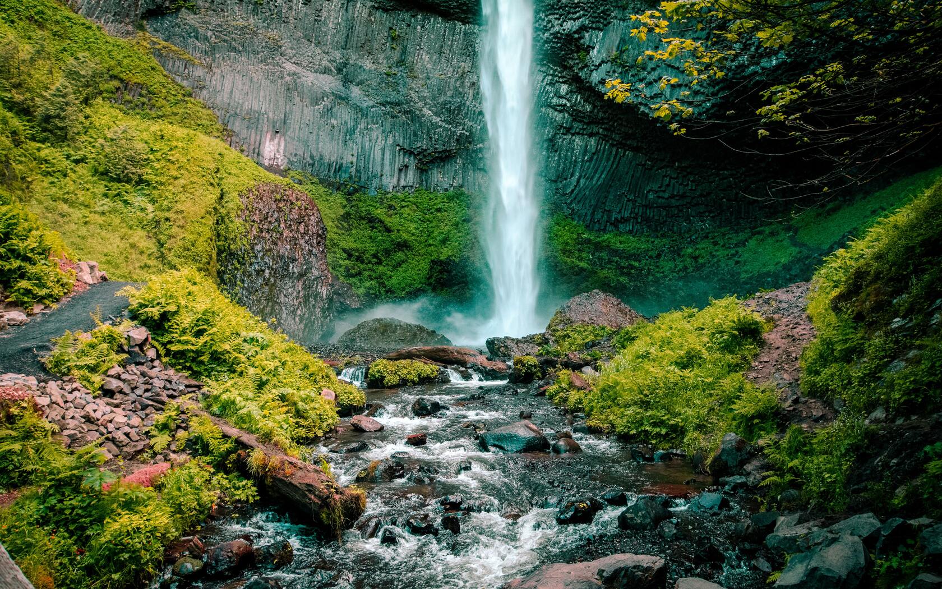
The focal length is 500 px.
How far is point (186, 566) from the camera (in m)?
4.332
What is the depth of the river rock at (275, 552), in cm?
464.1
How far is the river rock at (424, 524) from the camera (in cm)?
523.8
